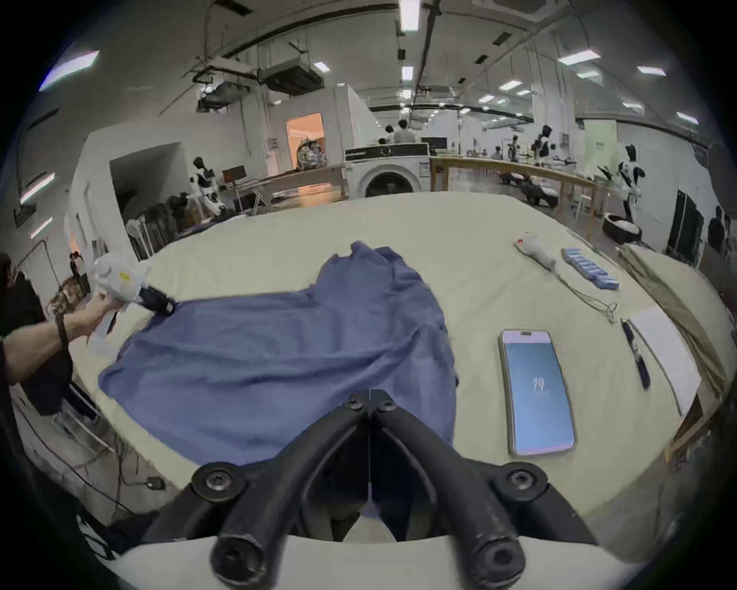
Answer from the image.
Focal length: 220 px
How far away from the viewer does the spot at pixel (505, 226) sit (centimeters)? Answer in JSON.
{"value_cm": 54.0}
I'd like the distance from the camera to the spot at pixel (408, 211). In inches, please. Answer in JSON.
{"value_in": 28.0}
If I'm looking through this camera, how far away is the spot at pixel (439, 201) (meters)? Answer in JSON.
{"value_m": 0.806}
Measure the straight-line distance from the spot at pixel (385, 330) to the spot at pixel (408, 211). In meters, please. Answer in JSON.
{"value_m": 0.569}
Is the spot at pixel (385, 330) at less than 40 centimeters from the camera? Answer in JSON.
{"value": true}
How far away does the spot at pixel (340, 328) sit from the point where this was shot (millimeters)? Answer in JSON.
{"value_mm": 282}
